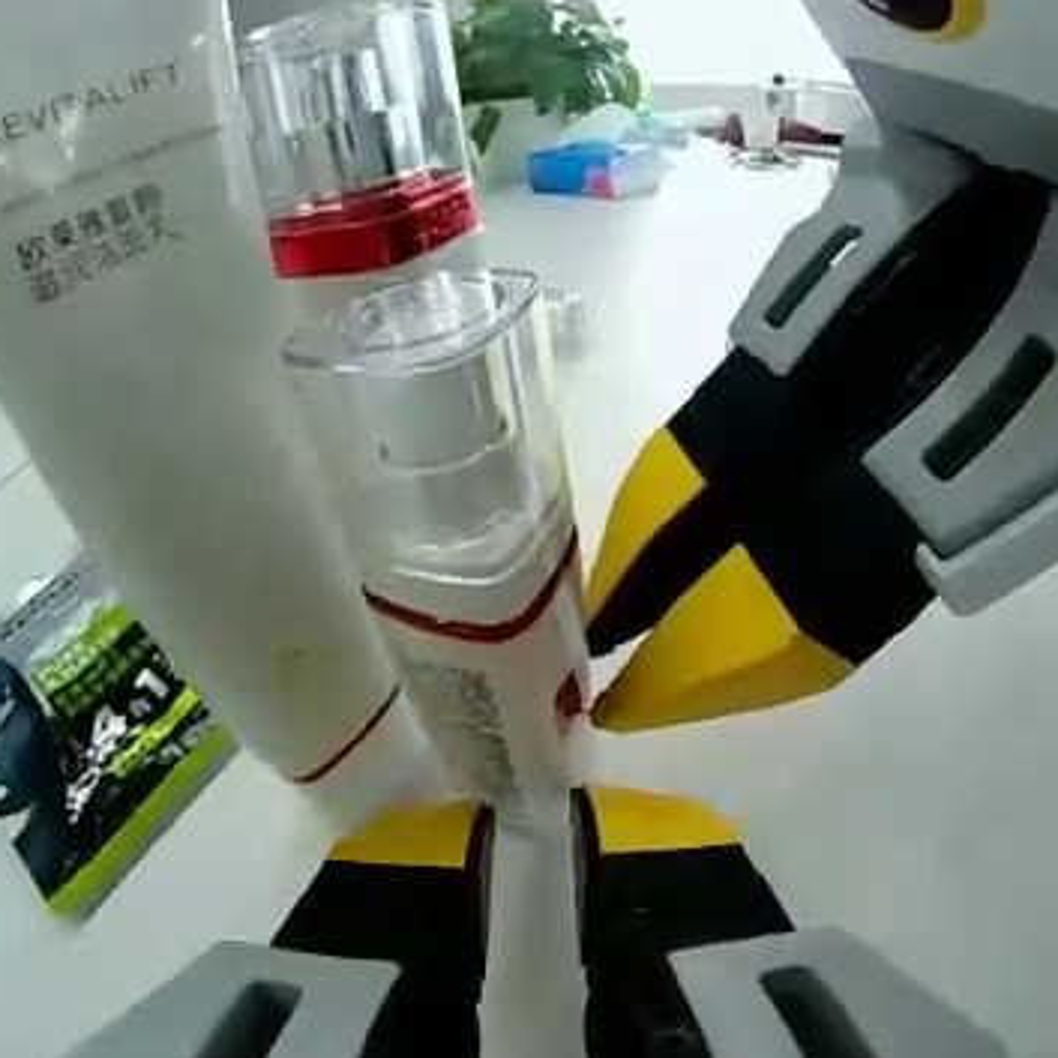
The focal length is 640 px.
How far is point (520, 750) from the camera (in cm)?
10.9
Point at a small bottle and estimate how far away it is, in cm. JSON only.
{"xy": [427, 382], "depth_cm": 6.9}
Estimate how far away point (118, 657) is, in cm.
19.2
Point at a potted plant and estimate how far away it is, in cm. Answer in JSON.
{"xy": [540, 58], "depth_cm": 71.5}
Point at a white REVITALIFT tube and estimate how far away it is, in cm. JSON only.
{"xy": [52, 97], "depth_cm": 5.0}
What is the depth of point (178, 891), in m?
0.13
